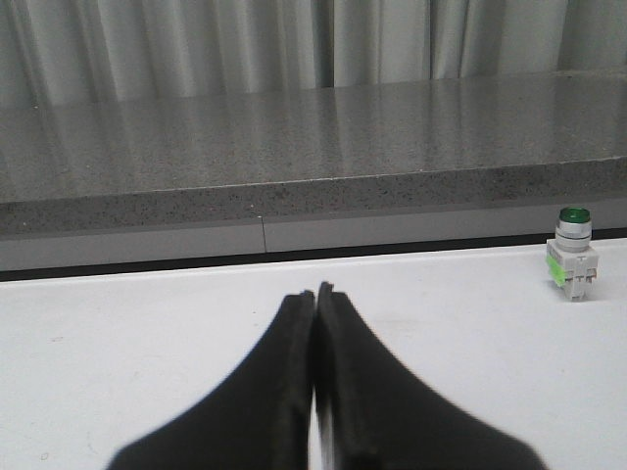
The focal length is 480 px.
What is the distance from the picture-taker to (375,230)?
0.538 metres

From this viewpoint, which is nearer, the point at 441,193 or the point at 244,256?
the point at 441,193

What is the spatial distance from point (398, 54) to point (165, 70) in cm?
52.8

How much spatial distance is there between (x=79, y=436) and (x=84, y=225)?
248mm

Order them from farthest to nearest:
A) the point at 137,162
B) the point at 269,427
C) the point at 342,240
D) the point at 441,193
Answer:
the point at 137,162 > the point at 342,240 > the point at 441,193 > the point at 269,427

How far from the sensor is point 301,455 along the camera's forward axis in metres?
0.074

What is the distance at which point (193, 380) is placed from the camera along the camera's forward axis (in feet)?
1.243

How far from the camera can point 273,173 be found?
53.3 centimetres

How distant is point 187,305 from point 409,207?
9.90 inches

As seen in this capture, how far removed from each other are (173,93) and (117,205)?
67.6 centimetres

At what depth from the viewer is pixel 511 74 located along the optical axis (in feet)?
3.450

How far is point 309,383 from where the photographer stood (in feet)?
0.313

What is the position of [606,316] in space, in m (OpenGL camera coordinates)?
(0.249, -0.088, -0.413)

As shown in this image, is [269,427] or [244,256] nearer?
[269,427]

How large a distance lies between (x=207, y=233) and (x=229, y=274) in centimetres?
5.3

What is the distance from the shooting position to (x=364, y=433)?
0.208ft

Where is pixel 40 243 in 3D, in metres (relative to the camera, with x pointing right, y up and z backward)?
(-0.301, -0.033, -0.532)

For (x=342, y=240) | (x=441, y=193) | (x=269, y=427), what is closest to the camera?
(x=269, y=427)

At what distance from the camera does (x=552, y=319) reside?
41.5 centimetres

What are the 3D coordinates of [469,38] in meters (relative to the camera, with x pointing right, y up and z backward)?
(0.338, 0.379, -1.051)

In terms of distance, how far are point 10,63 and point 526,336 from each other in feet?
3.870

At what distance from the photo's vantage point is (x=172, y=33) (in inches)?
41.16

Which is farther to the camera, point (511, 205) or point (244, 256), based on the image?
point (244, 256)
